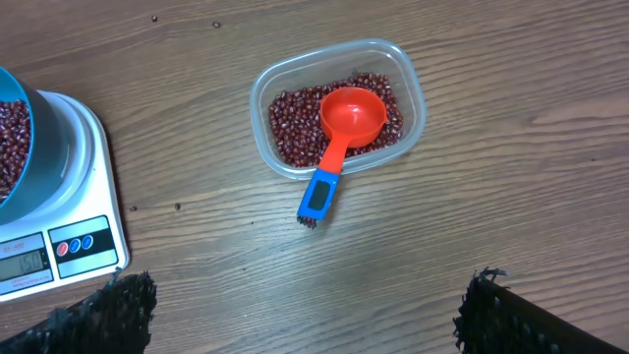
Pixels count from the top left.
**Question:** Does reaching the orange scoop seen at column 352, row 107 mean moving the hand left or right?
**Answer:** Right

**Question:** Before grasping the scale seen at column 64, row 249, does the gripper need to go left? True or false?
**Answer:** True

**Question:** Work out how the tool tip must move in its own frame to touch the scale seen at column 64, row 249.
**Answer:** Left 10.7 inches, then down 5.7 inches, then forward 8.1 inches

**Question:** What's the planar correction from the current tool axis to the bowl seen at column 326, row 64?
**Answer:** Right 0.5 inches, then up 1.6 inches

